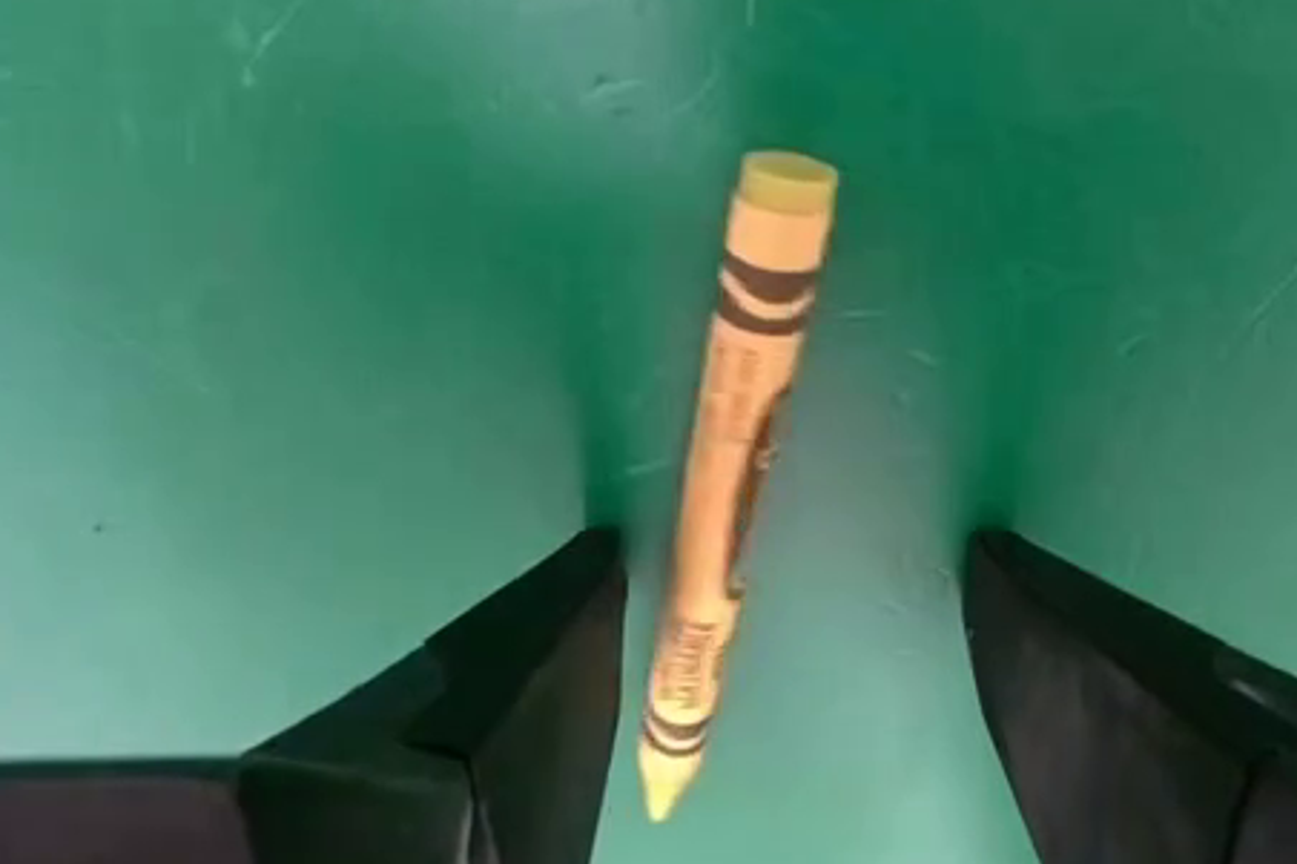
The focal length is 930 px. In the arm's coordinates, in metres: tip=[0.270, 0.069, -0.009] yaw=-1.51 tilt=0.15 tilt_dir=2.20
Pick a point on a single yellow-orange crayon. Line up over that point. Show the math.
Single yellow-orange crayon: at (730, 489)
Going straight down, the gripper lands at: (794, 575)
Gap right in the picture ~ -0.007 m
Gap up in the picture ~ 0.013 m
Picture right, in the arm's axes = (cos(yaw), sin(yaw)) = (cos(-1.51), sin(-1.51)) = (0.061, -0.998)
Picture up, in the arm's axes = (-sin(yaw), cos(yaw)) = (0.998, 0.061)
Move = gap right * picture right + gap up * picture up = -0.007 * (0.061, -0.998) + 0.013 * (0.998, 0.061) = (0.013, 0.008) m
Goal = tip + move = (0.270, 0.069) + (0.013, 0.008) = (0.283, 0.077) m
Length of the move = sqrt(0.013**2 + 0.008**2) = 0.015 m
Lined up to begin with (within 0.02 m)? 0.015 < 0.02, so yes
